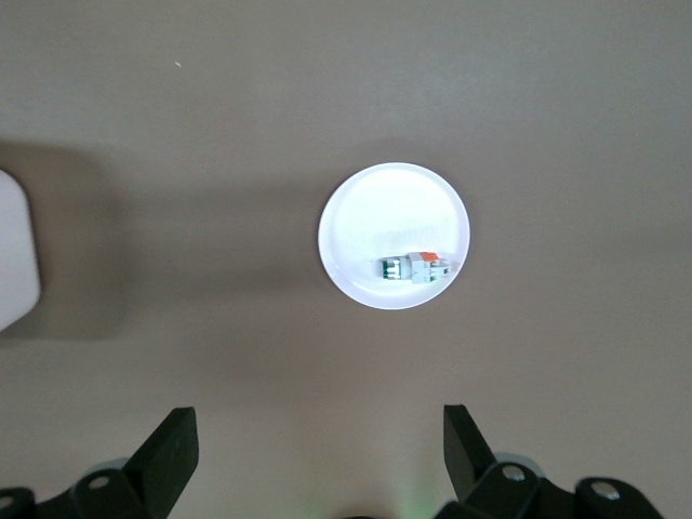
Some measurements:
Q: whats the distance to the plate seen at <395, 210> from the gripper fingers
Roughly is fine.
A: 37 cm
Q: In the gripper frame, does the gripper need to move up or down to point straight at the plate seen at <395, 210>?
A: up
